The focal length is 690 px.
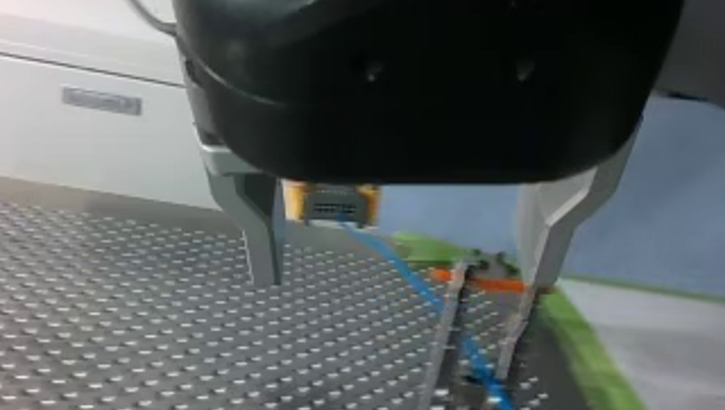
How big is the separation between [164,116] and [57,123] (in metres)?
0.163

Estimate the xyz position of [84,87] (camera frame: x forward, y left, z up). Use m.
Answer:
(1.064, 0.427, 0.181)

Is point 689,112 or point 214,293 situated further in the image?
point 689,112

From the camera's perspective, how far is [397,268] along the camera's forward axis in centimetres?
64.3

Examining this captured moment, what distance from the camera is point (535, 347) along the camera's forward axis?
1.783ft

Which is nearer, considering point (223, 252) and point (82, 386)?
point (82, 386)

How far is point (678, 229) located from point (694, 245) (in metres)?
0.032

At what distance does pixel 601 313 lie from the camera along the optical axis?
2.120ft

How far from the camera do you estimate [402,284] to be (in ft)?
2.001

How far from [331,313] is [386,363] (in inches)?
2.93

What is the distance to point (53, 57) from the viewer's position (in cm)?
104.8

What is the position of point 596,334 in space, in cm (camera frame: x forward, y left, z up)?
(59.7, -20.3, -11.2)

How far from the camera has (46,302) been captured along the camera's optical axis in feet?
1.520

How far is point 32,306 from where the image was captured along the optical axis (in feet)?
1.493

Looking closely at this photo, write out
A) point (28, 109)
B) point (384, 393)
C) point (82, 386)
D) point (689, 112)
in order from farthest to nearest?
point (689, 112) → point (28, 109) → point (384, 393) → point (82, 386)

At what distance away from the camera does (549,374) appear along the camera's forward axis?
0.508 meters

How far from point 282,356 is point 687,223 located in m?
0.646

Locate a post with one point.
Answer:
(442, 349)
